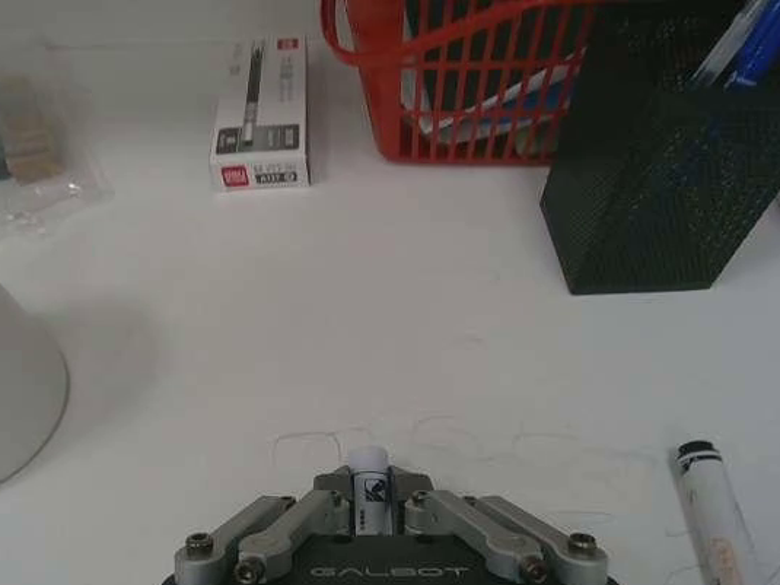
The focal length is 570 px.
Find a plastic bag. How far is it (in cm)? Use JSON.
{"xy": [21, 146], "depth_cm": 36.3}
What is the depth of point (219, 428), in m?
0.255
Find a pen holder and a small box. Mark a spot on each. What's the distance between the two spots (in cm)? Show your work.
Pen holder: at (669, 161), depth ≈ 22.3 cm
Small box: at (261, 117), depth ≈ 35.2 cm
Offset across the image ≈ 19.3 cm
Depth offset = 35.2 - 22.3 = 12.9 cm
Distance = sqrt(offset across the image^2 + depth offset^2) = sqrt(19.3^2 + 12.9^2) = 23.2 cm
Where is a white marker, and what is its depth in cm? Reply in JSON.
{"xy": [723, 566], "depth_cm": 20.2}
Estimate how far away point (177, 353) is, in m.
0.279
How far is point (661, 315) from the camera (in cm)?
27.9
